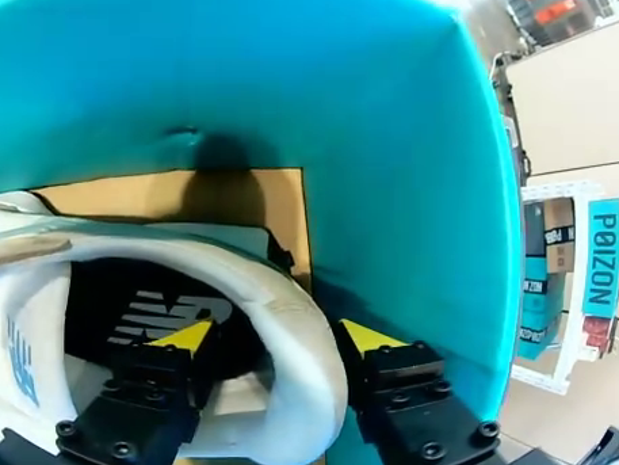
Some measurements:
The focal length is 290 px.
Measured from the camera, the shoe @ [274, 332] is 6.5 cm away.
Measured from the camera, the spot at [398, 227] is 9.9 cm away.
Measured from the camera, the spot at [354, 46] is 6.7 cm away.
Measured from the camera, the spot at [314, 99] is 9.6 cm away.
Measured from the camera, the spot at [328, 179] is 14.6 cm away.
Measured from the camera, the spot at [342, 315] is 15.1 cm away.
